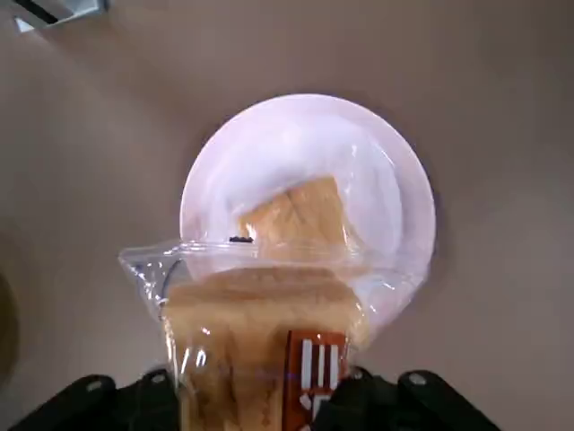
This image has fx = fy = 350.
The white plate located at (378, 171) is at a depth of 24.7 cm.
From where the picture was taken, the spot at (514, 190) is about 24.7 cm away.
From where the picture was taken, the spot at (113, 85) is about 28.1 cm away.
distance from the white plate located at (378, 171) to the spot at (169, 39) is roughly 19.5 cm
The photo places the spot at (309, 36) at a depth of 26.2 cm.
The spot at (395, 214) is at a depth of 24.7 cm.
